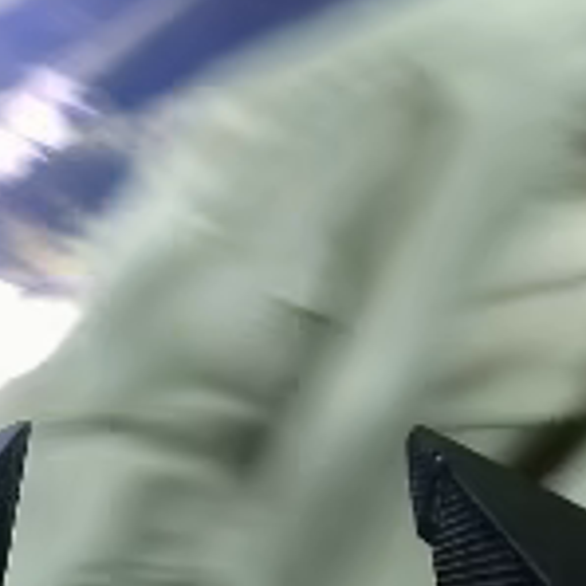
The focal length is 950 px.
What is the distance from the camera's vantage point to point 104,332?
477 millimetres

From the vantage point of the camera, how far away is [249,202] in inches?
20.58

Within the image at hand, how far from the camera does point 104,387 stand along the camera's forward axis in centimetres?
46.6

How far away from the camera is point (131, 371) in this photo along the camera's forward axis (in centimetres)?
47.3

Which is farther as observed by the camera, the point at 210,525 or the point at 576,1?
the point at 576,1

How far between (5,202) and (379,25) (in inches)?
10.15

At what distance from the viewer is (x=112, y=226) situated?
1.635 feet

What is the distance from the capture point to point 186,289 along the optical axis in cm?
49.6

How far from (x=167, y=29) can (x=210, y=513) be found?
28.1cm

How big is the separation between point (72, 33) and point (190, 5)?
2.94 inches

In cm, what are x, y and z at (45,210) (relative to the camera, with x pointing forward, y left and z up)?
(49.2, 13.1, 4.4)

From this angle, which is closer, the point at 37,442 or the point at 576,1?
the point at 37,442

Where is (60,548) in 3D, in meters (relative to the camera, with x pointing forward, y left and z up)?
(0.433, 0.108, -0.120)

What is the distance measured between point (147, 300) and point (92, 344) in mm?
37

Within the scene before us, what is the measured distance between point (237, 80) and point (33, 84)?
0.386ft

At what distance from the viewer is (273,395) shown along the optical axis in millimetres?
486

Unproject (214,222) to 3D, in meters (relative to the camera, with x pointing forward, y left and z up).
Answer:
(0.513, 0.043, 0.039)

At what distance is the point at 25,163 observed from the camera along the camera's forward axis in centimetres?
49.8

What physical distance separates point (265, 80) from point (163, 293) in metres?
0.15

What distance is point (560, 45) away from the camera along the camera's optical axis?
0.61 metres
